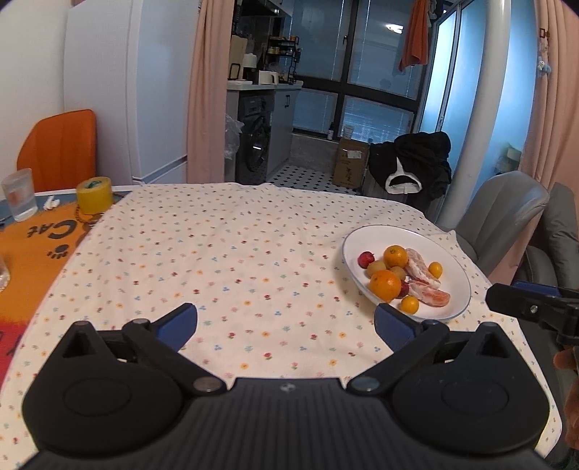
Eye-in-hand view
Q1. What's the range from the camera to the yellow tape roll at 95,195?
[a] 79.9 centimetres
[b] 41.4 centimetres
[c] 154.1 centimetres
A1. b

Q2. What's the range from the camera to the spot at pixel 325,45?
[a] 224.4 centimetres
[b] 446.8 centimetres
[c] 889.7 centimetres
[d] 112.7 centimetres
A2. a

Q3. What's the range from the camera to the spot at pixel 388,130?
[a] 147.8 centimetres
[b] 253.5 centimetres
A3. b

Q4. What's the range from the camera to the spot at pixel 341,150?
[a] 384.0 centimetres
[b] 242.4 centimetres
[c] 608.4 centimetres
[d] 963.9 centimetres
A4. b

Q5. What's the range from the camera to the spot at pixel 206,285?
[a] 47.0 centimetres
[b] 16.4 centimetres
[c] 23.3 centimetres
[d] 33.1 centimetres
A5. d

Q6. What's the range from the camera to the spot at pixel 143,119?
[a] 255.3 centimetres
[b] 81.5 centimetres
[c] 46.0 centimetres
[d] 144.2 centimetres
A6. b

